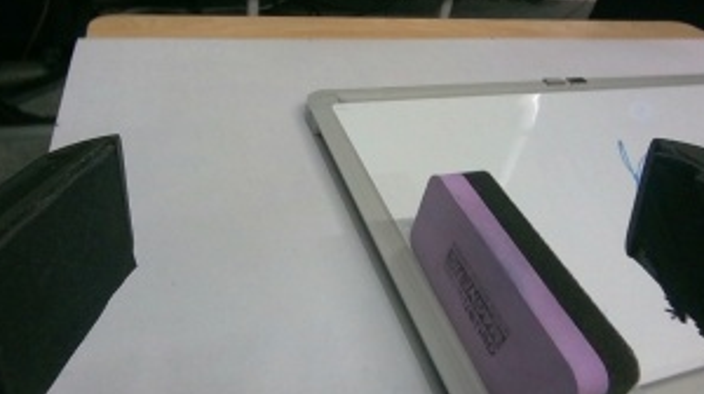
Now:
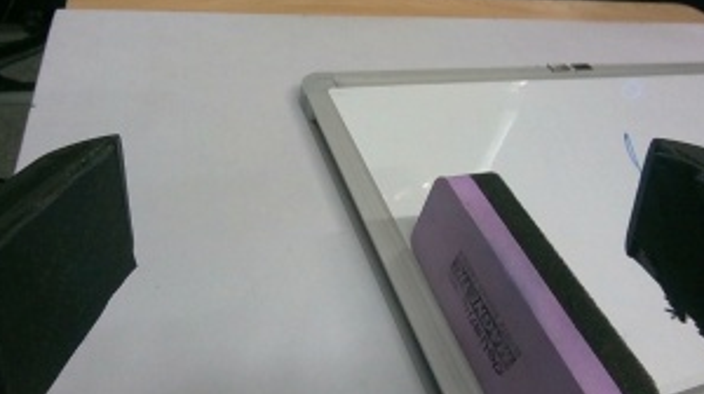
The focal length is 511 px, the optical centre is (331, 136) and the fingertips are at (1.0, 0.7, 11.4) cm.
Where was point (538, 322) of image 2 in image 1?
[524, 300]
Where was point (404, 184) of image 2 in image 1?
[405, 189]
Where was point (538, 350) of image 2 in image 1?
[525, 326]
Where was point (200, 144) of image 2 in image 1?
[210, 157]
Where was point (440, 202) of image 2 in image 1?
[434, 199]
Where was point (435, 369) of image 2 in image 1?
[433, 354]
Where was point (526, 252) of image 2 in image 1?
[514, 238]
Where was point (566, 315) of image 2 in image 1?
[550, 293]
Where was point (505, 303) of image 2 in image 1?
[495, 286]
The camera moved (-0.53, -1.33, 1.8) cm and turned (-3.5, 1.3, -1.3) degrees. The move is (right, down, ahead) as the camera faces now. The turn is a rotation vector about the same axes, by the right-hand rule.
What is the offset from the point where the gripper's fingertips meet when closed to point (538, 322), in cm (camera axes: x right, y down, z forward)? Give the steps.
In image 1: (524, 300)
Lens distortion: small
With the camera's turn undone = (524, 300) rotated by (3.5, -1.3, 1.3) degrees = (504, 269)
Parallax in y = 269 - 322 = -53 px
Pixels from centre = 269 - 136 = 133 px
Depth = (focal length * move down - pixels from centre * move ahead) / parallax = (511 * (-1.33) - 133 * 1.8) / (-53) = (-679.63 - 239.4) / (-53) = -919.03 / (-53) = 17.3 cm
Right of the camera = (x - centre x) * depth / focal length = (538 - 331) * 17.3 / 511 = 7.0 cm
Down from the camera = (y - centre y) * depth / focal length = (322 - 136) * 17.3 / 511 = 6.3 cm
From the fingertips = (right, down, depth) - fingertips = (7.0, 6.3, 17.3) - (1.0, 0.7, 11.4) = (6.0, 5.6, 5.9) cm
Would the fingertips close on that exact spot? no
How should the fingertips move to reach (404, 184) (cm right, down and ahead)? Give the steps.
In image 1: (405, 189)
Lens distortion: small
With the camera's turn undone = (405, 189) rotated by (3.5, -1.3, 1.3) degrees = (392, 159)
Parallax in y = 159 - 184 = -25 px
Pixels from centre = 159 - 136 = 23 px
Depth = (focal length * move down - pixels from centre * move ahead) / parallax = (511 * (-1.33) - 23 * 1.8) / (-25) = (-679.63 - 41.4) / (-25) = -721.03 / (-25) = 28.8 cm
Right of the camera = (x - centre x) * depth / focal length = (404 - 331) * 28.8 / 511 = 4.1 cm
Down from the camera = (y - centre y) * depth / focal length = (184 - 136) * 28.8 / 511 = 2.7 cm
From the fingertips = (right, down, depth) - fingertips = (4.1, 2.7, 28.8) - (1.0, 0.7, 11.4) = (3.1, 2.0, 17.4) cm
Would the fingertips close on that exact spot? no
